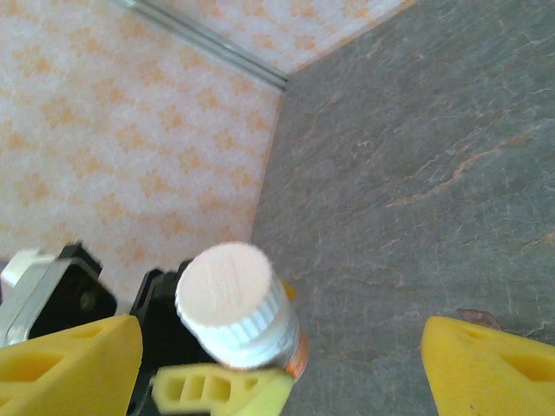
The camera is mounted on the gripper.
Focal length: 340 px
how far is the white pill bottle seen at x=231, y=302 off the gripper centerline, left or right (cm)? left by 1.9
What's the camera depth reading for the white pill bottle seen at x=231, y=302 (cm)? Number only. 13.1
